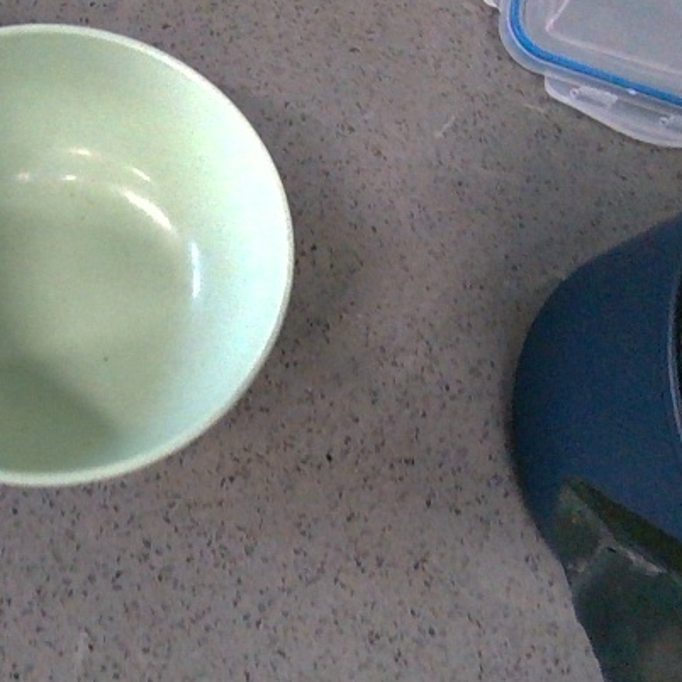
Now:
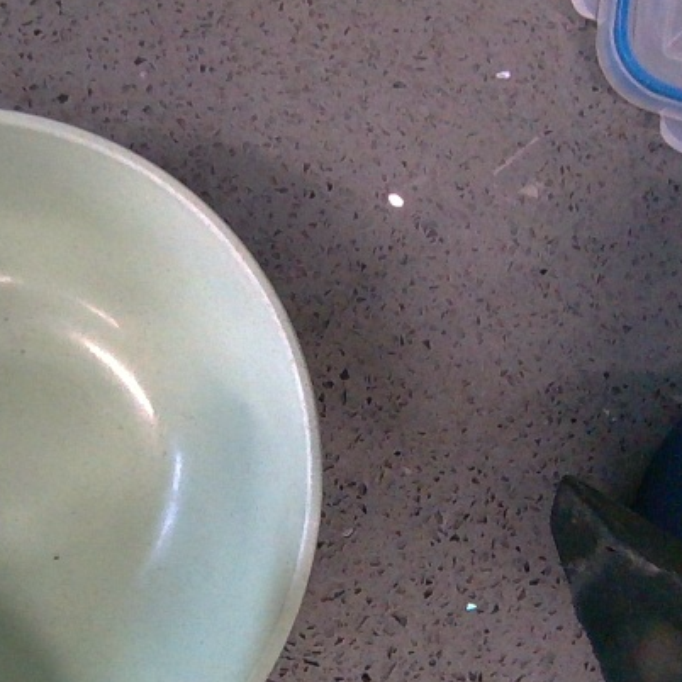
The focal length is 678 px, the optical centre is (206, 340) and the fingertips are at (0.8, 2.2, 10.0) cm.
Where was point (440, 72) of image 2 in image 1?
[384, 42]
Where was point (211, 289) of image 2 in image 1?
[230, 163]
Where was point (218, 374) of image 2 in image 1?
[228, 222]
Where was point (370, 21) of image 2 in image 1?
[334, 5]
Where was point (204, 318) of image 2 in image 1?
[223, 183]
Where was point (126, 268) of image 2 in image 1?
[169, 150]
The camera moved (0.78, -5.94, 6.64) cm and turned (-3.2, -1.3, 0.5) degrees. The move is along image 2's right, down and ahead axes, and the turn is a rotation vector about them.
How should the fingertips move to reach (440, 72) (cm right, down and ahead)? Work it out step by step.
In image 1: (384, 42)
Lens distortion: small
With the camera's turn undone = (384, 42) rotated by (3.2, 1.3, -0.5) degrees = (403, -8)
Parallax in y = -8 - 72 = -80 px
Pixels from centre = -8 - 340 = -348 px
Depth = (focal length * move down - pixels from centre * move ahead) / parallax = (678 * (-5.94) - (-348) * 6.64) / (-80) = (-4027.32 - (-2310.72)) / (-80) = -1716.6 / (-80) = 21.5 cm
Right of the camera = (x - centre x) * depth / focal length = (440 - 206) * 21.5 / 678 = 7.4 cm
Down from the camera = (y - centre y) * depth / focal length = (72 - 340) * 21.5 / 678 = -8.5 cm
From the fingertips = (right, down, depth) - fingertips = (7.4, -8.5, 21.5) - (0.8, 2.2, 10.0) = (6.6, -10.7, 11.5) cm
Between the fingers? no
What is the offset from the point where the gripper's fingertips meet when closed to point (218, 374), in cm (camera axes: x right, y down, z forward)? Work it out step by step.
In image 1: (228, 222)
Lens distortion: small
With the camera's turn undone = (228, 222) rotated by (3.2, 1.3, -0.5) degrees = (243, 182)
Parallax in y = 182 - 374 = -192 px
Pixels from centre = 182 - 340 = -158 px
Depth = (focal length * move down - pixels from centre * move ahead) / parallax = (678 * (-5.94) - (-158) * 6.64) / (-192) = (-4027.32 - (-1049.12)) / (-192) = -2978.2 / (-192) = 15.5 cm
Right of the camera = (x - centre x) * depth / focal length = (218 - 206) * 15.5 / 678 = 0.3 cm
Down from the camera = (y - centre y) * depth / focal length = (374 - 340) * 15.5 / 678 = 0.8 cm
From the fingertips = (right, down, depth) - fingertips = (0.3, 0.8, 15.5) - (0.8, 2.2, 10.0) = (-0.5, -1.4, 5.5) cm
Between the fingers? no
